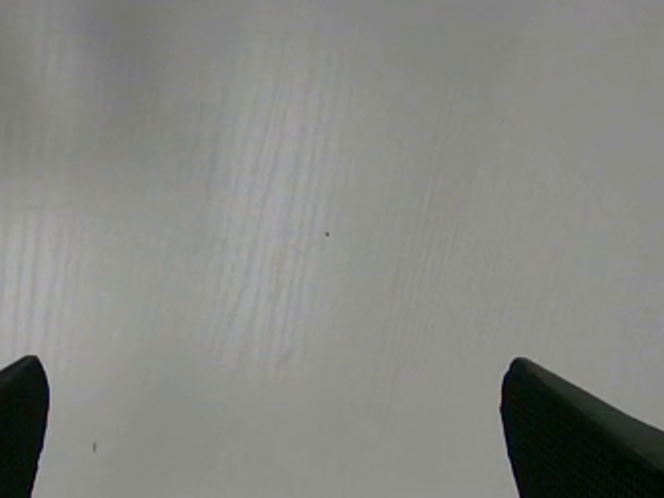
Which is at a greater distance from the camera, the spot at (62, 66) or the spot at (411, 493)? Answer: spot at (411, 493)
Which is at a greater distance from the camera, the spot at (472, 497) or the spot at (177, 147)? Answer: spot at (472, 497)
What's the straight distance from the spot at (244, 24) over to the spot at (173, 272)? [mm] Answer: 89
